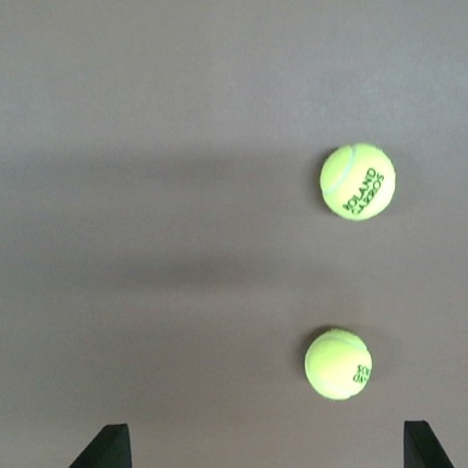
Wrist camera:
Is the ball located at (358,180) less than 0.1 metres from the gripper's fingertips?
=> nope
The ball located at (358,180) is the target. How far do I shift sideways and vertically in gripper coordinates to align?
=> 0.065 metres to the right, 0.101 metres up
